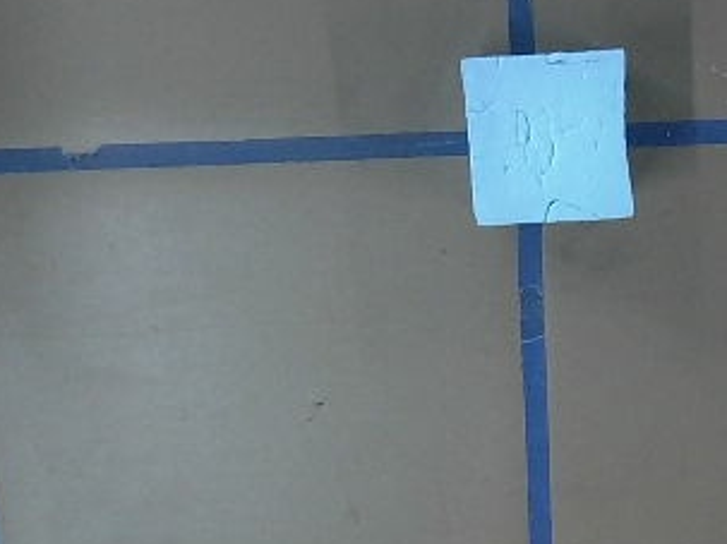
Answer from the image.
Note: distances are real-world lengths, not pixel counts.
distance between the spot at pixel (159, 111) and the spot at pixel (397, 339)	13 cm
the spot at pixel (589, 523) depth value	47 cm
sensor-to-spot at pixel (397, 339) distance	47 cm
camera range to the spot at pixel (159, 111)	46 cm
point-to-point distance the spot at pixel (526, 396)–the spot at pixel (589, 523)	6 cm
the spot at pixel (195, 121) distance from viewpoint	46 cm
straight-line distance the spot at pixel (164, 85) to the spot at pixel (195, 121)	2 cm
